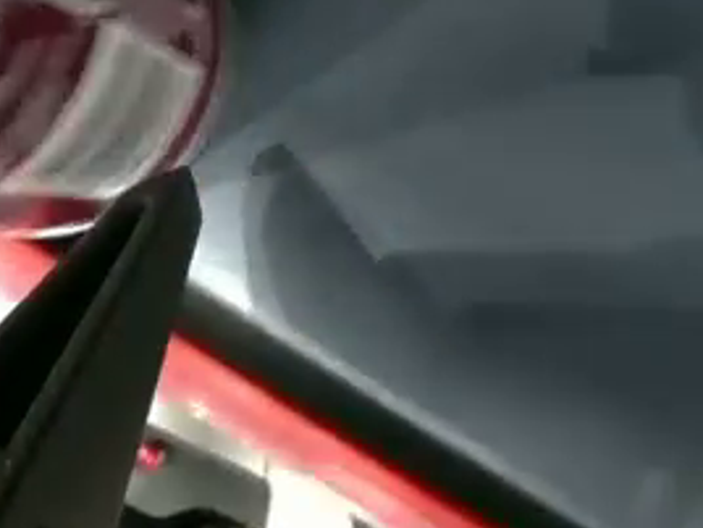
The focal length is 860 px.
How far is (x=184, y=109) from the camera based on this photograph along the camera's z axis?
5.69 inches

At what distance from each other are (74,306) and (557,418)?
0.087 m

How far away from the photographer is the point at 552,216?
0.151 meters

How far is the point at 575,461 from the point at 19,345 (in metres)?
0.096

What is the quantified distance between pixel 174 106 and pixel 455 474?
0.079 meters

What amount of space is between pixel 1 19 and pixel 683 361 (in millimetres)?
118

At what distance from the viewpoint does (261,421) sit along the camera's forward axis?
0.533 ft

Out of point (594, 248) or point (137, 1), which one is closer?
point (137, 1)

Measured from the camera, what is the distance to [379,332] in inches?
6.09

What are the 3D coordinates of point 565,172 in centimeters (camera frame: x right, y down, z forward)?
(3.9, -1.6, 15.1)

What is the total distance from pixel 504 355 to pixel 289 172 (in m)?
0.050

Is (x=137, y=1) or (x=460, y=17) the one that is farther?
(x=460, y=17)

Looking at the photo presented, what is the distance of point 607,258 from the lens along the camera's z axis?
0.493 ft

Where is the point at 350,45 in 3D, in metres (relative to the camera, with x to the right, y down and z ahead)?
(0.000, -0.039, 0.155)

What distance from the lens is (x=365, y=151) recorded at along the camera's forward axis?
0.508 ft

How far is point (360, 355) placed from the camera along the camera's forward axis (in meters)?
0.155

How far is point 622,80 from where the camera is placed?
0.492ft

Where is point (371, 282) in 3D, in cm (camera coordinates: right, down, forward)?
(0.4, 0.3, 15.5)

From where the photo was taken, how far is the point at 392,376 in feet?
0.507

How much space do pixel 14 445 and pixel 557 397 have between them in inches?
3.77

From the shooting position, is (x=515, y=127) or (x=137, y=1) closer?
(x=137, y=1)
